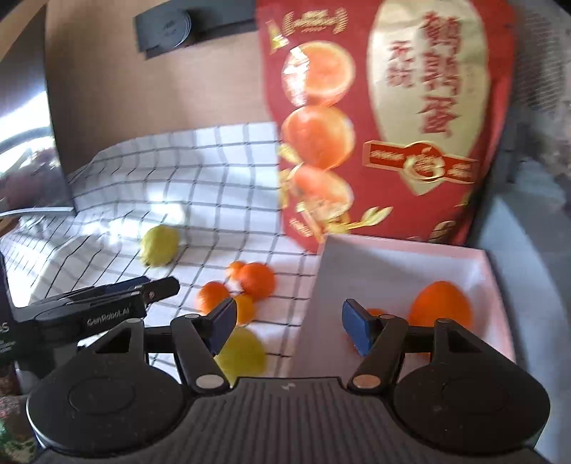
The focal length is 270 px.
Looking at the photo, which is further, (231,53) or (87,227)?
(87,227)

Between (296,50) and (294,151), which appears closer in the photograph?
(296,50)

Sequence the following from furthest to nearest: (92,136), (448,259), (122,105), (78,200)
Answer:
(78,200), (92,136), (122,105), (448,259)

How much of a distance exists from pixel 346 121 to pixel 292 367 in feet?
0.744

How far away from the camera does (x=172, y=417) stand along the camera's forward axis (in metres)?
0.043

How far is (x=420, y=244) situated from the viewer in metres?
0.270

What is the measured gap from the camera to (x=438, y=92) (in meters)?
0.185

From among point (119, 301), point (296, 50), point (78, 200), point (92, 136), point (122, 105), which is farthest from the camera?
point (78, 200)

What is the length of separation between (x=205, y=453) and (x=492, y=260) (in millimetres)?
336

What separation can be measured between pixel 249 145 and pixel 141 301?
28.3 cm

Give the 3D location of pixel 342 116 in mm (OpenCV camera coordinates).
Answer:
(53, -122, 237)

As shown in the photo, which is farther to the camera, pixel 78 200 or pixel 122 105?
pixel 78 200

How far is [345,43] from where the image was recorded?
19.6 cm

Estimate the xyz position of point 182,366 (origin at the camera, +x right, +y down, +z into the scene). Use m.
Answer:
(-0.028, 0.033, 0.061)

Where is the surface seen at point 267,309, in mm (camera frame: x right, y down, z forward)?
(-24, 81, 306)

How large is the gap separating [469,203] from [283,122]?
22.6cm

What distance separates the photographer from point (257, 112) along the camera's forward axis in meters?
0.353

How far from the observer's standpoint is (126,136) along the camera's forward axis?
16.25 inches

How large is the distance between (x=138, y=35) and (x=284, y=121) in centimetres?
30.3

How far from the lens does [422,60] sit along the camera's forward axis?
175 millimetres

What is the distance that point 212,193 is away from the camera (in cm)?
40.1

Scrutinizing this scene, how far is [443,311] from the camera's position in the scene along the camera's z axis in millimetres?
207

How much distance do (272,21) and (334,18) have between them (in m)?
0.070
